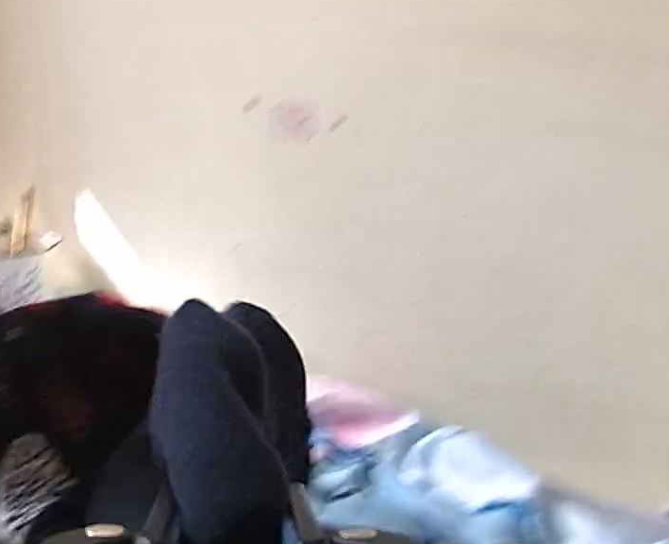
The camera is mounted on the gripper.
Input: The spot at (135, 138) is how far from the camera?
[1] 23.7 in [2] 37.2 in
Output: [1]
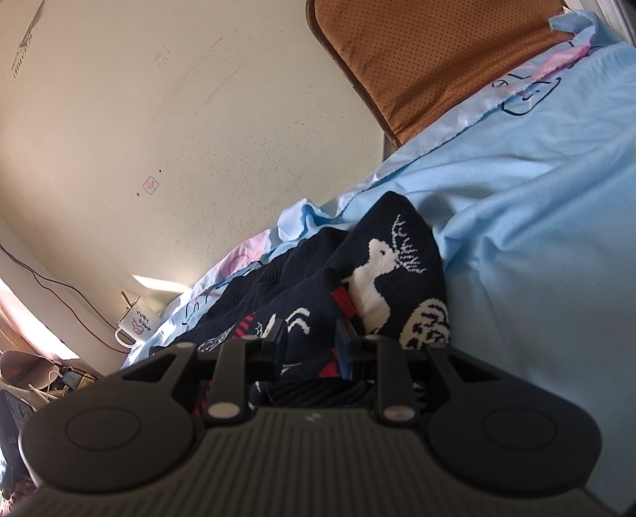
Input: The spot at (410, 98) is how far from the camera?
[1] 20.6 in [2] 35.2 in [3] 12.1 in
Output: [3]
